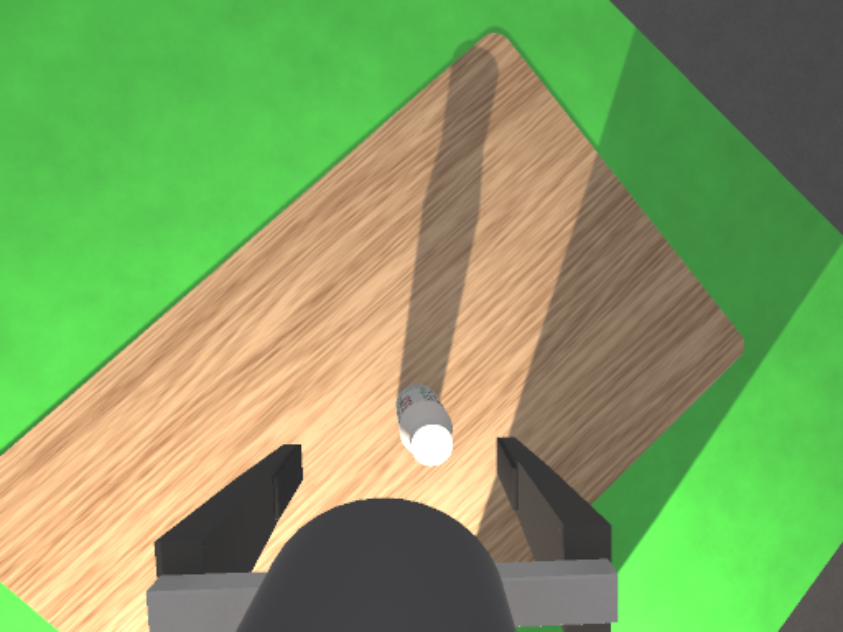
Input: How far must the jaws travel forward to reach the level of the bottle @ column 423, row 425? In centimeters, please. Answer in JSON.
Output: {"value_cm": 9.2}
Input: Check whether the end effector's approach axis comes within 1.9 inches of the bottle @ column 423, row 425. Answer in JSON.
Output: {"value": true}
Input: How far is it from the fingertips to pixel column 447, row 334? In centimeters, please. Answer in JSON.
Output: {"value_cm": 20.3}
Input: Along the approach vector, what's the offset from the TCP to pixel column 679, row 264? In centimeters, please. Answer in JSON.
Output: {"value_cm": 22.3}
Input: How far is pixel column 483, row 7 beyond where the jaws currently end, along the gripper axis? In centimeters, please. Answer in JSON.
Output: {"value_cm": 21.1}
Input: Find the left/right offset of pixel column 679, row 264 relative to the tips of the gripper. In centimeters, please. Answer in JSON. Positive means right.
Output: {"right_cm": 28.3}
